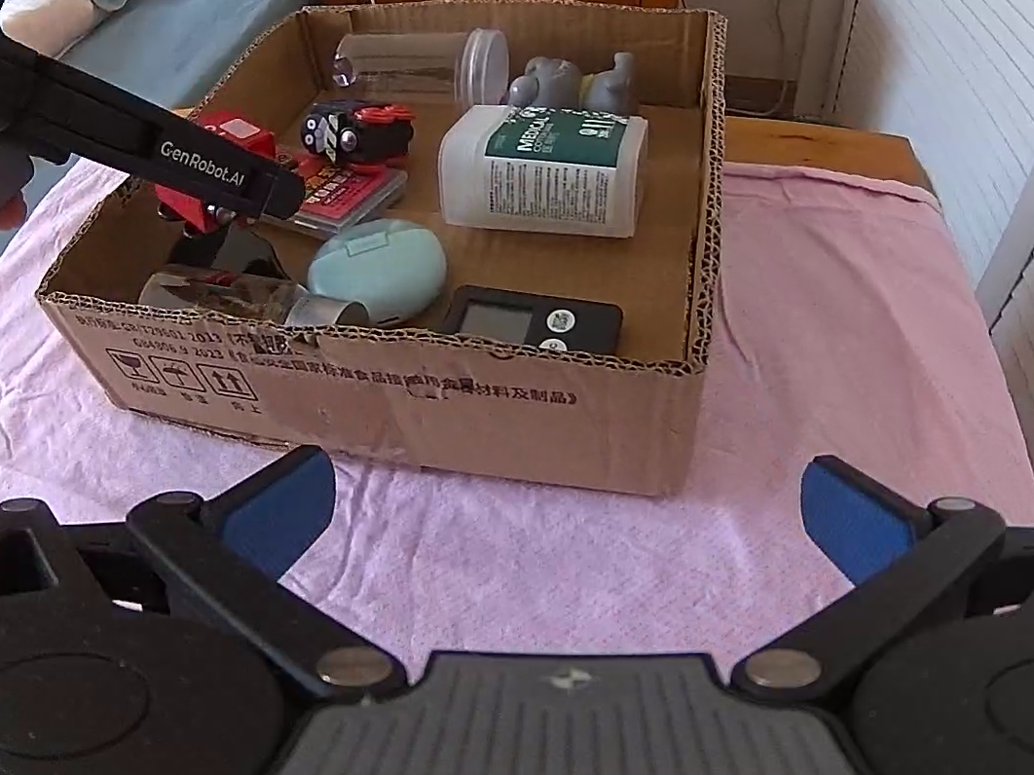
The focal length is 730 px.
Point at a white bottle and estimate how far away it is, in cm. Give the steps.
Position in the image: (510, 167)
Edges: (438, 162), (640, 176)
Size in pixels = sqrt((640 - 438)^2 + (176 - 162)^2) = 202 px
Real size: about 8.4 cm
Distance from the camera = focal length * real size / size in pixels = 730 * 8.4 / 202 = 30.4 cm
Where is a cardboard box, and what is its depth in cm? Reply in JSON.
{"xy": [402, 396], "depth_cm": 22.3}
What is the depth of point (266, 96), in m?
0.376
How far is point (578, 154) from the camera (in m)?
0.289
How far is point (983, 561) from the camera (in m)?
0.073
